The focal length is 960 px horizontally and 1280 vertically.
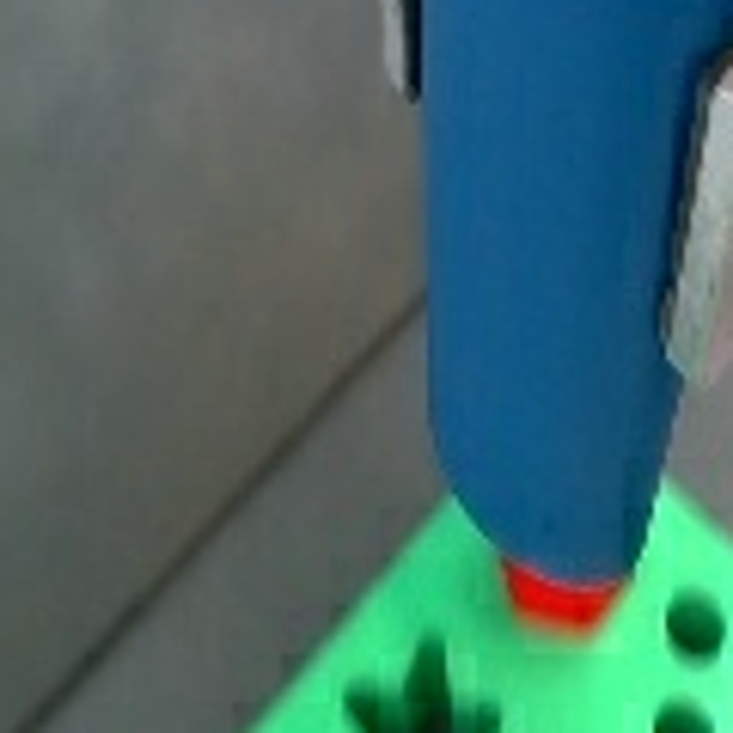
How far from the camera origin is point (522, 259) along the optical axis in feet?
0.455

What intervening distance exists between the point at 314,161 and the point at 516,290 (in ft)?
1.039

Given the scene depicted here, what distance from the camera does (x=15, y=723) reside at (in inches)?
15.83

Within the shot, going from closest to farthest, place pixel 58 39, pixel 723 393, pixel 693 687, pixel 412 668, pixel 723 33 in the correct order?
pixel 723 33 < pixel 693 687 < pixel 412 668 < pixel 58 39 < pixel 723 393

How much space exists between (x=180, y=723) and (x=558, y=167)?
1.042 ft

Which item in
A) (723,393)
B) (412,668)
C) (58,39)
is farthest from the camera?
(723,393)

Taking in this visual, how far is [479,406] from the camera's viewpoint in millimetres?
162

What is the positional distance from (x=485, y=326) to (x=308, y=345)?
30.4cm

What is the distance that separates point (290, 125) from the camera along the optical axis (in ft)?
1.456

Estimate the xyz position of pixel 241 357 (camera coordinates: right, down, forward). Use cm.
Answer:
(-5.4, -0.3, 43.8)

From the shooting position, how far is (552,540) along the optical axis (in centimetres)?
17.2

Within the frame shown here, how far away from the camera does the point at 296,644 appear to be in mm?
407

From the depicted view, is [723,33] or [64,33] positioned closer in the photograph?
[723,33]

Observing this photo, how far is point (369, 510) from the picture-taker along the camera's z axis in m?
0.431

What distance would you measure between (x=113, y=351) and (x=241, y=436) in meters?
0.062

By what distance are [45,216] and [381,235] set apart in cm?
14.9

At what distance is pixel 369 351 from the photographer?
1.541 ft

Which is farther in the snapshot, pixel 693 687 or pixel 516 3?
pixel 693 687

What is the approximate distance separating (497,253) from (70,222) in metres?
0.299

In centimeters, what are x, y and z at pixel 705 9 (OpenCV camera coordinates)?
(4.0, -3.2, 10.9)

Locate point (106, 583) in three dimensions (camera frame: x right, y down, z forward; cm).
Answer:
(-10.6, 6.8, 41.6)

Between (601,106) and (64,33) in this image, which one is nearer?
(601,106)

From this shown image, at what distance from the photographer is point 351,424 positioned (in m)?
0.453
